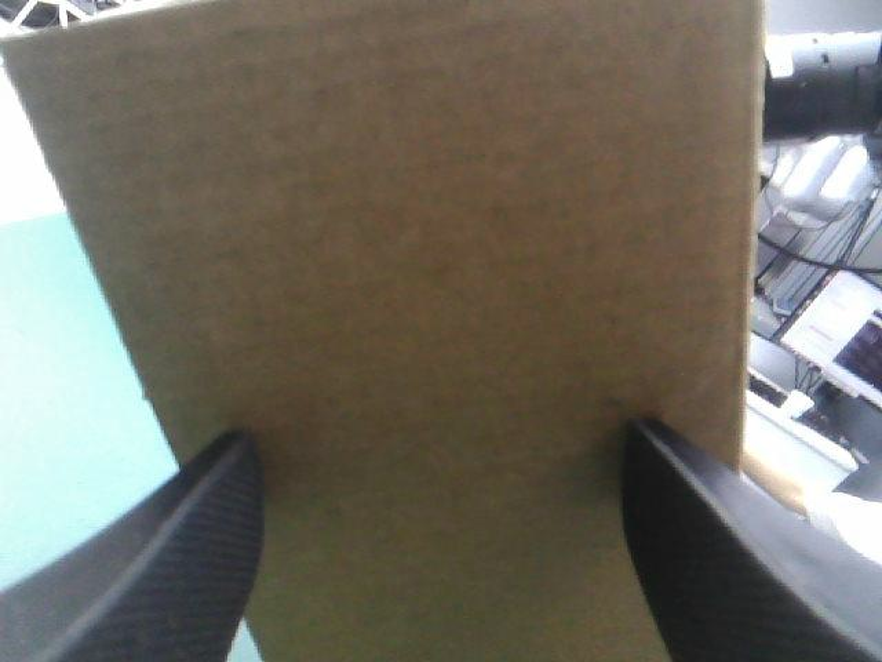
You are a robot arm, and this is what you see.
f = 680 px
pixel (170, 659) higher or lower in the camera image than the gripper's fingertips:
lower
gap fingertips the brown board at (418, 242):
1.7 inches
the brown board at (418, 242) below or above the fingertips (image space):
above
